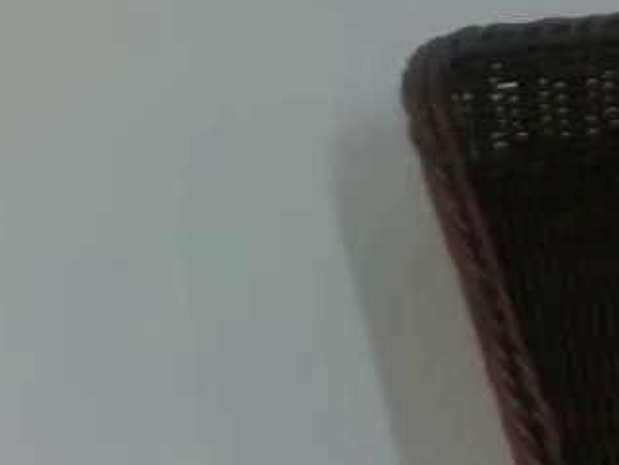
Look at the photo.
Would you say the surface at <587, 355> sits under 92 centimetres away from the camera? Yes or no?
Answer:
yes
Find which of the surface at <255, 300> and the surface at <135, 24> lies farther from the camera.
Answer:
surface at <135, 24>
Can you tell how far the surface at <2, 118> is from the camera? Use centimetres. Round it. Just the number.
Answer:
59
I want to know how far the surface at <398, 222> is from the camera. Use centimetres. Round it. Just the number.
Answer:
55
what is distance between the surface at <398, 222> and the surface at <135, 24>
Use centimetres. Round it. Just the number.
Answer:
20
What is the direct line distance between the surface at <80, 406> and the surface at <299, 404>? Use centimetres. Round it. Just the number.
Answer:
9
